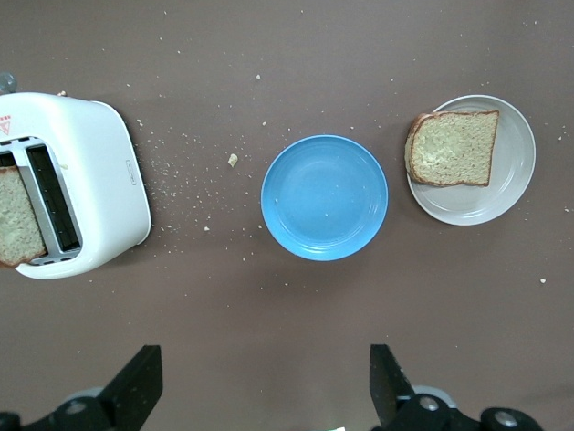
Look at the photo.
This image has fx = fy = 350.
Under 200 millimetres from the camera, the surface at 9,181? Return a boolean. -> false
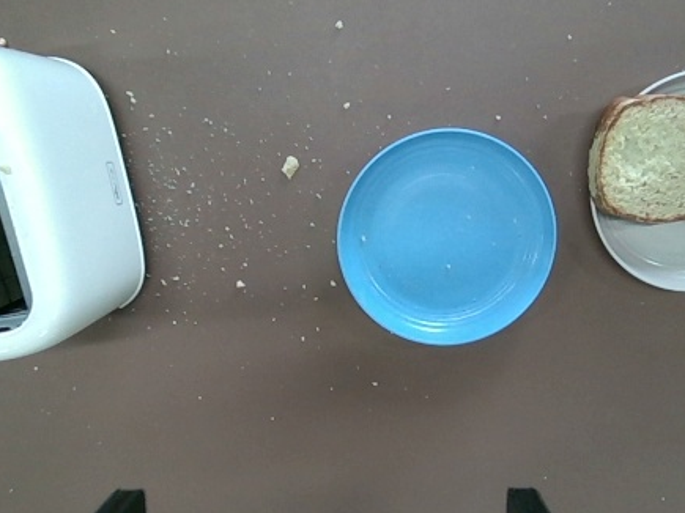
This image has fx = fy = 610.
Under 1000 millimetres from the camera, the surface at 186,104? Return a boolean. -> true
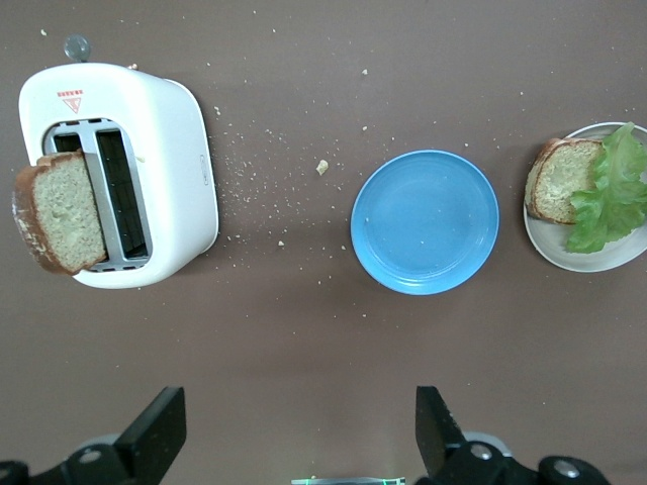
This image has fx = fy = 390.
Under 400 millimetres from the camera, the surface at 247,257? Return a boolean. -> false
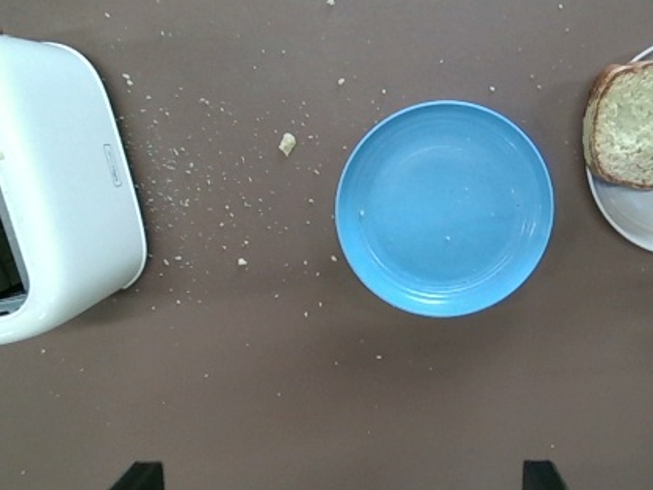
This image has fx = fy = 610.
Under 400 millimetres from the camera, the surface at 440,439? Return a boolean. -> false
